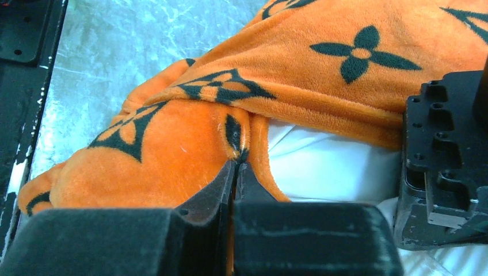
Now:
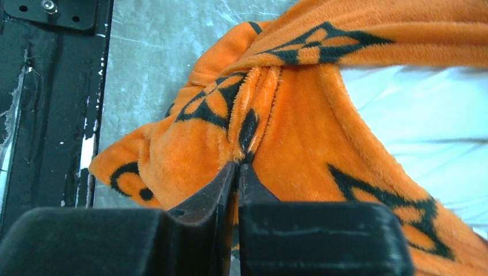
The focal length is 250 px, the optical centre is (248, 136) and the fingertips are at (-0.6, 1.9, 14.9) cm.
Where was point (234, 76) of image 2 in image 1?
[150, 108]
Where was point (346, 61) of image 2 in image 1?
[236, 105]
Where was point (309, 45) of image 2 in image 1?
[213, 84]
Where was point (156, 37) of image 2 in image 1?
[99, 69]
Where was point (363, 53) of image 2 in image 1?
[249, 102]
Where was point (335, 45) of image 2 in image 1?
[231, 89]
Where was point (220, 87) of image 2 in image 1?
[135, 117]
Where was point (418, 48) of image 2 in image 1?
[291, 108]
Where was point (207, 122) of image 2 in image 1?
[114, 150]
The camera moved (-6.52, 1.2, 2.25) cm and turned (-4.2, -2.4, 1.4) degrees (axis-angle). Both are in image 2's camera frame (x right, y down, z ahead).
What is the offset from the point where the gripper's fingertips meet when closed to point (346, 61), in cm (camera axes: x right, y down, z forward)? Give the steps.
Same point in image 1: (236, 105)
Lens distortion: small
With the camera's turn undone = (236, 105) rotated by (4.2, 2.4, -1.4) degrees = (245, 86)
Disparity in x = 245 - 346 = -101 px
Pixels from centre = 245 - 248 = -3 px
Depth = (focal length · move right - pixels from centre · move ahead) / disparity = (250 · (-6.52) - (-3) · 2.25) / (-101) = (-1630 - (-6.75)) / (-101) = -1623.25 / (-101) = 16.1 cm
Right of the camera = (x - centre x) · depth / focal length = (346 - 248) · 16.1 / 250 = 6.3 cm
Down from the camera = (y - centre y) · depth / focal length = (61 - 136) · 16.1 / 250 = -4.8 cm
Offset = (right, down, depth) - fingertips = (6.3, -4.8, 16.1) - (-0.6, 1.9, 14.9) = (6.9, -6.7, 1.2) cm
Between the fingers? no
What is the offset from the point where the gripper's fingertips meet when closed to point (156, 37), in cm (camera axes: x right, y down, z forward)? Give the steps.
Same point in image 1: (99, 69)
Lens distortion: small
With the camera's turn undone = (99, 69) rotated by (4.2, 2.4, -1.4) degrees = (108, 54)
Disparity in x = 108 - 156 = -48 px
Pixels from centre = 108 - 248 = -140 px
Depth = (focal length · move right - pixels from centre · move ahead) / disparity = (250 · (-6.52) - (-140) · 2.25) / (-48) = (-1630 - (-315)) / (-48) = -1315 / (-48) = 27.4 cm
Right of the camera ≈ -10.2 cm
Down from the camera ≈ -11.1 cm
Offset = (right, down, depth) - fingertips = (-10.2, -11.1, 27.4) - (-0.6, 1.9, 14.9) = (-9.6, -13.0, 12.5) cm
Between the fingers? no
